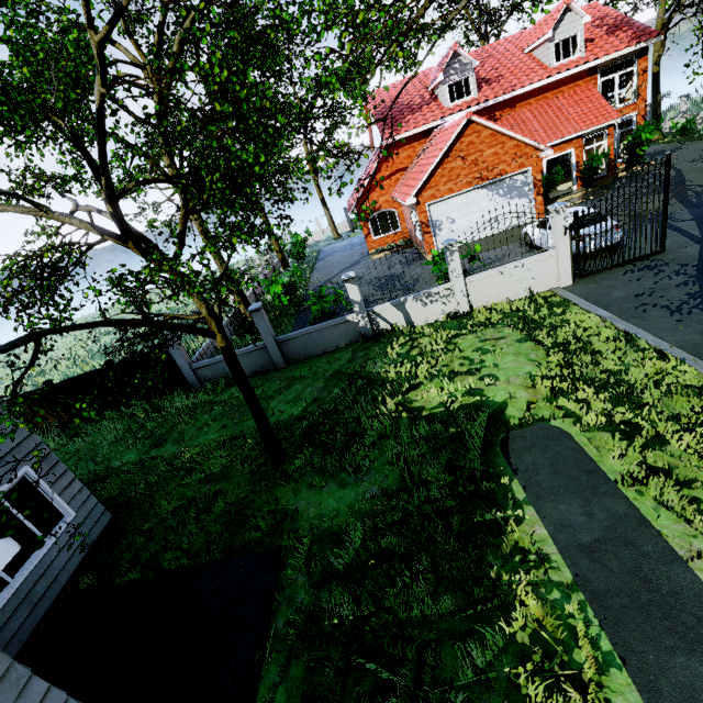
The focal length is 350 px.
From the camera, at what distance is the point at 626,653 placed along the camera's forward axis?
3.65m

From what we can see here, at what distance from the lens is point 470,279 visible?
37.3ft

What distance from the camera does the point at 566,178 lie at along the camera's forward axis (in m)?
24.3

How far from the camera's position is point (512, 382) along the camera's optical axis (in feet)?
25.2

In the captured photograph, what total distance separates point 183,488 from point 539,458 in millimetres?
7567

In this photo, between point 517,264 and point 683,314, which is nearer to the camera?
point 683,314

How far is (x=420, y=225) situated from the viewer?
59.8 feet

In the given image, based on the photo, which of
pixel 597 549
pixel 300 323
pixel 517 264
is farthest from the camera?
pixel 300 323

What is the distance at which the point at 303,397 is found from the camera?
1005 cm

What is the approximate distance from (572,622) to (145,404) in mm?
13864

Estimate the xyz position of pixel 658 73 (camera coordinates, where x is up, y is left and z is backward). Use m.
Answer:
(20.13, -22.19, -25.41)

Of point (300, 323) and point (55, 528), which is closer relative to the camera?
point (55, 528)

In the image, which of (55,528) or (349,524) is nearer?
(349,524)

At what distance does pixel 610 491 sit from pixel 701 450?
155 cm

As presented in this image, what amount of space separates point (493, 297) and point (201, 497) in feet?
33.6

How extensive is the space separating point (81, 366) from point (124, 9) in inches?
864

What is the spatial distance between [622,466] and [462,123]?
1579cm

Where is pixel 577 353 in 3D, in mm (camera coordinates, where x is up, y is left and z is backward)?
(-38, -5183, -8070)

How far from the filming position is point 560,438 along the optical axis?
6289 millimetres

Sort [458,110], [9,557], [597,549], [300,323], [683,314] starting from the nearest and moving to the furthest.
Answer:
[9,557]
[597,549]
[683,314]
[300,323]
[458,110]

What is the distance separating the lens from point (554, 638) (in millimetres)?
3918

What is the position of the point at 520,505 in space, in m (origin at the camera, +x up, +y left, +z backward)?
(-2.38, -2.60, -5.41)

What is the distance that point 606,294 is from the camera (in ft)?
33.2
